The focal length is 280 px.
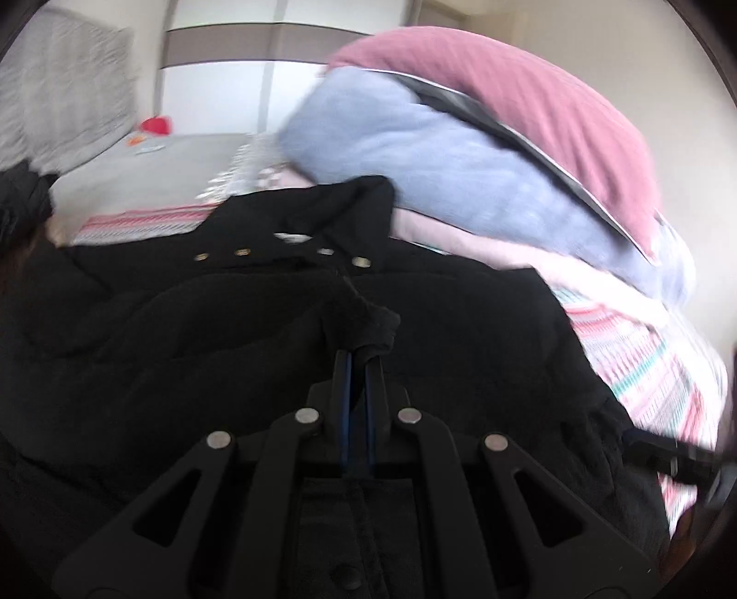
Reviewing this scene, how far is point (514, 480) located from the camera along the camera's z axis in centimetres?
5.1

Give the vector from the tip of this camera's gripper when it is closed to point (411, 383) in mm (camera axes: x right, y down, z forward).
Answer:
(44, 41, 92)

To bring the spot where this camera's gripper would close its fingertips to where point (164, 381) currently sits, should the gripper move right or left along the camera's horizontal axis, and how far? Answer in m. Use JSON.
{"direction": "left", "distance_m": 0.152}

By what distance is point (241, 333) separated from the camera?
9.02 inches

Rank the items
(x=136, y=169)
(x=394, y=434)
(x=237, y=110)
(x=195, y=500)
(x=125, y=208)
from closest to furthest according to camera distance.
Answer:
(x=195, y=500) < (x=394, y=434) < (x=125, y=208) < (x=136, y=169) < (x=237, y=110)

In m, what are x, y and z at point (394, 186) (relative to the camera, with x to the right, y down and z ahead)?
(0.049, -0.145, 0.373)

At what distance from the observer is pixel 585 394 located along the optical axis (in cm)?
22.1

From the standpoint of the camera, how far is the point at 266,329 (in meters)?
0.236

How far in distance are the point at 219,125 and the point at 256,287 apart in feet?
6.268

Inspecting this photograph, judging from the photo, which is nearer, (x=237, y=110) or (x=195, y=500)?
(x=195, y=500)

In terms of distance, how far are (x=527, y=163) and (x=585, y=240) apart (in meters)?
0.159

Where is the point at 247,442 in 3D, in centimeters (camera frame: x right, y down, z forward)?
(-3.6, 4.9, 7.7)

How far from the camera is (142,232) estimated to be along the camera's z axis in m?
0.367

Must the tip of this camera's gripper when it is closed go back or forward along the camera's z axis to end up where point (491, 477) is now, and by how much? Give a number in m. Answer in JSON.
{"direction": "back", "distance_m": 0.076}

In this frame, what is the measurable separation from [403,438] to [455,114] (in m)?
0.455

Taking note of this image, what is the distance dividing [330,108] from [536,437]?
0.470 metres

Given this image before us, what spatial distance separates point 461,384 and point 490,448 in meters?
0.184

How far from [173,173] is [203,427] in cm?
74.3

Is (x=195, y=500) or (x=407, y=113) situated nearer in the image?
(x=195, y=500)

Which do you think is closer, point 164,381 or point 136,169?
point 164,381

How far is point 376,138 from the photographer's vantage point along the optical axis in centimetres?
37.1

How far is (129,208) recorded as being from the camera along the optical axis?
1.406ft

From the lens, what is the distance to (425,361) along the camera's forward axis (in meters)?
0.243

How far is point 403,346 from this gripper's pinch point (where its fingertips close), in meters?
0.126

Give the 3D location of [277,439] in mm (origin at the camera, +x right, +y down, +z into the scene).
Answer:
(-23, 42, 71)

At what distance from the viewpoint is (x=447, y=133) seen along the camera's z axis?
0.393 metres

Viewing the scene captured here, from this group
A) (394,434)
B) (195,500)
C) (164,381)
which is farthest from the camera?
(164,381)
